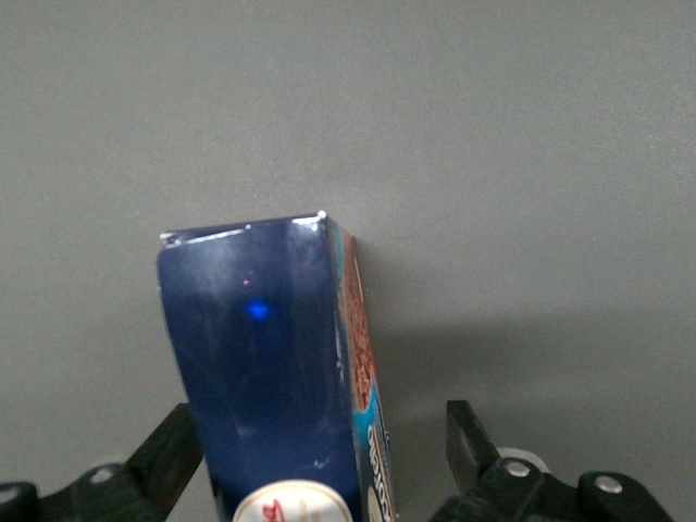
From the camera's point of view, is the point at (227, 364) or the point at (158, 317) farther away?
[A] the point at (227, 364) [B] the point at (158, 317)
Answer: B
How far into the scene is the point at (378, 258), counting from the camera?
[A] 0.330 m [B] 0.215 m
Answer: B
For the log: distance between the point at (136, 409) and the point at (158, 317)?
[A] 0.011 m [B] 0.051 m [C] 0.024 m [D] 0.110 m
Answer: B
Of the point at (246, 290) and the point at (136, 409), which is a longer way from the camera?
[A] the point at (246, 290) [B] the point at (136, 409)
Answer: B
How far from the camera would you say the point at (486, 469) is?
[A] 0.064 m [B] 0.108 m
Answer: B
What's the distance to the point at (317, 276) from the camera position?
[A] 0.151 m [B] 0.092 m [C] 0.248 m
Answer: B
